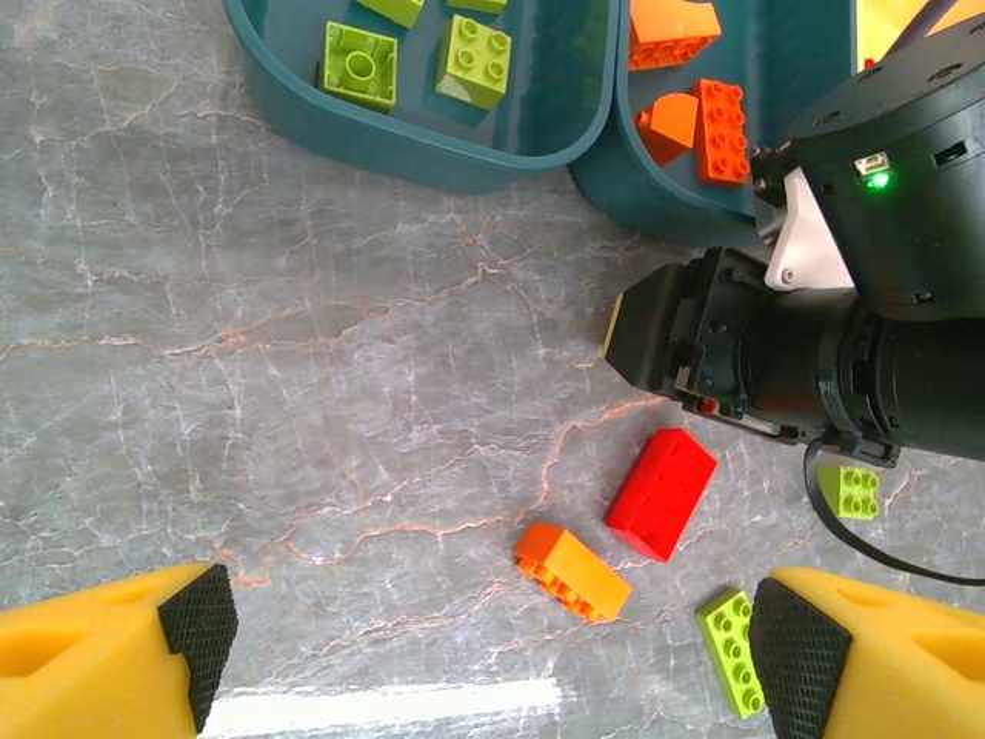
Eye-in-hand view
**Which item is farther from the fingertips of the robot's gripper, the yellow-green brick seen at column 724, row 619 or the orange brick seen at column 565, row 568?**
the yellow-green brick

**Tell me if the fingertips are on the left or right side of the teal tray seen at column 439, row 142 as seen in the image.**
right

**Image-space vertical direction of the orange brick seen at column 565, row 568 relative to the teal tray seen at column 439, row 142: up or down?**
down

